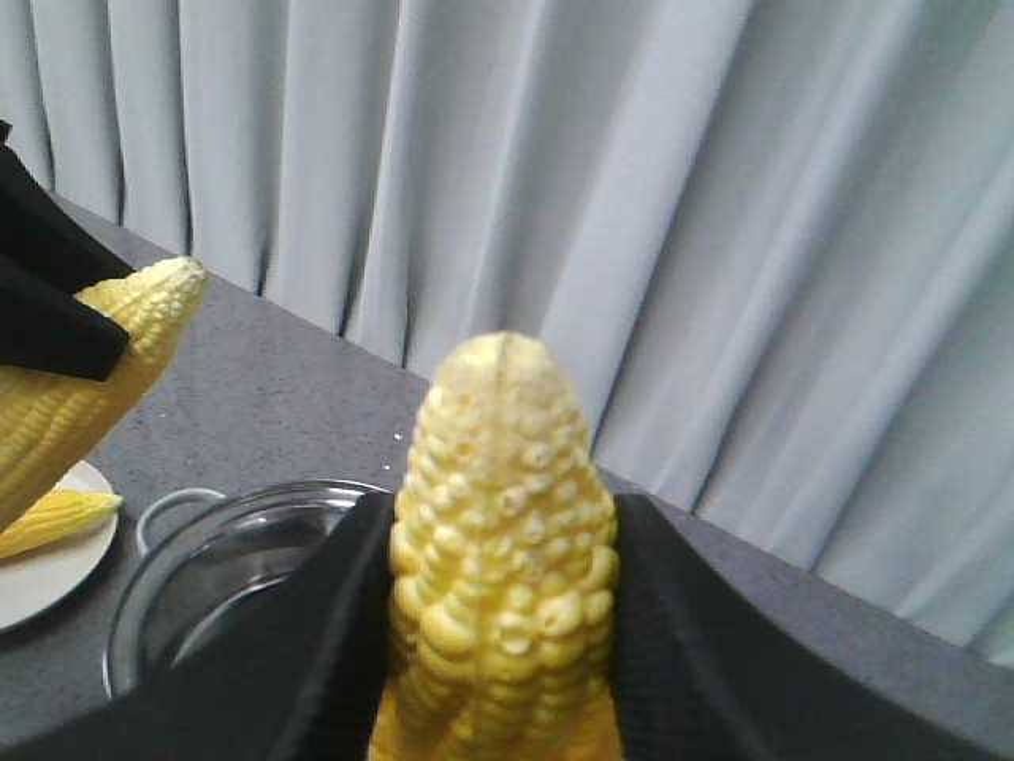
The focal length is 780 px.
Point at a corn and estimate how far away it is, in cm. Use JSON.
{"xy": [504, 527], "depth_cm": 10.1}
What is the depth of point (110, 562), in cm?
65.3
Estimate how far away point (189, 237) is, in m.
1.010
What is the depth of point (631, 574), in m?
0.101
